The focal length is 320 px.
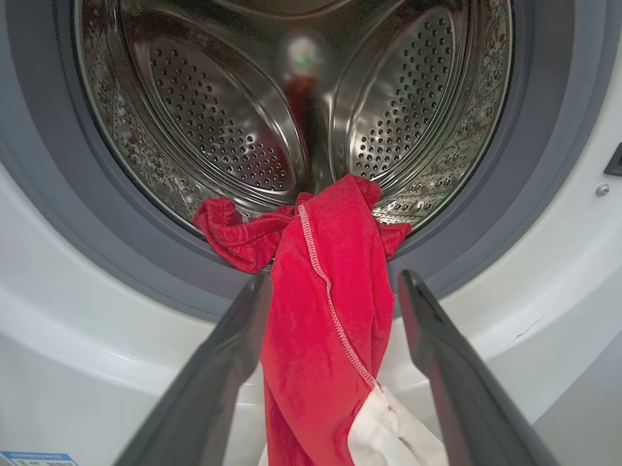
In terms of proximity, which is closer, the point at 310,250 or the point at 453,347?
the point at 453,347

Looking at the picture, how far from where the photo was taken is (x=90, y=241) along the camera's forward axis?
18.9 cm

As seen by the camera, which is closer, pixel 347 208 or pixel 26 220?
pixel 26 220

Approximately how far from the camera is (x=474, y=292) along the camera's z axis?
23.3 centimetres

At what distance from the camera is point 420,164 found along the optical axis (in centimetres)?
50.8

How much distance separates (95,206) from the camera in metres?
0.189

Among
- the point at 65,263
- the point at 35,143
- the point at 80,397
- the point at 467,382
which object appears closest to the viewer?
the point at 467,382

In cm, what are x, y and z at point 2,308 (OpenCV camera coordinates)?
(-18.8, 4.6, 20.4)

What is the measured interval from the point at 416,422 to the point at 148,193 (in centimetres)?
26.0

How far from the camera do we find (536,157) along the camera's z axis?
174 millimetres

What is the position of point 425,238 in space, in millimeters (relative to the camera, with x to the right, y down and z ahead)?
(95, 5, 258)

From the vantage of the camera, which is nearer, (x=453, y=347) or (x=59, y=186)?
(x=453, y=347)

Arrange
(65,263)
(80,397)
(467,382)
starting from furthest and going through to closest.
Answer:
(80,397) → (65,263) → (467,382)

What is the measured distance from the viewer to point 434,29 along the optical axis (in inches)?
15.38

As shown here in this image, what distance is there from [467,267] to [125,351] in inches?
9.94

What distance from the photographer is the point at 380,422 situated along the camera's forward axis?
0.685 feet

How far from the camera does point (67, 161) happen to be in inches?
6.89

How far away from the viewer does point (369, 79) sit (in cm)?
43.8

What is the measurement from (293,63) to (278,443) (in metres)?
0.422

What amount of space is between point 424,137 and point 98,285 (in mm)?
466

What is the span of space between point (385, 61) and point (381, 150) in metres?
0.140

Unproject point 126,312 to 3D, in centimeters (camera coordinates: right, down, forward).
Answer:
(-12.3, 5.4, 22.4)

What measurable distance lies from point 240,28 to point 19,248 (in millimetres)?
347
